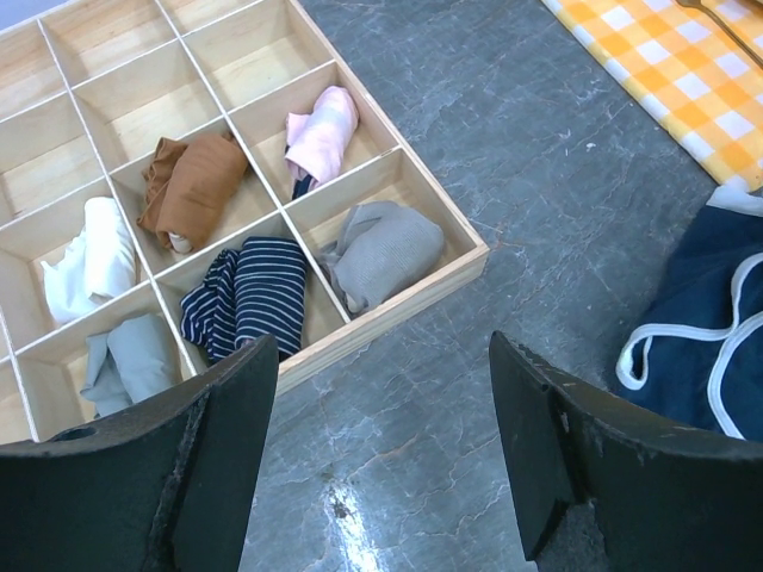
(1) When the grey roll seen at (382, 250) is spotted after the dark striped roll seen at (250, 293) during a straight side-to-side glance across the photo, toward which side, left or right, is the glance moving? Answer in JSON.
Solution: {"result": "right"}
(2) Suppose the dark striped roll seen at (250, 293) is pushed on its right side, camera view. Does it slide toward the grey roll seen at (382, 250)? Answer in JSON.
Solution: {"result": "no"}
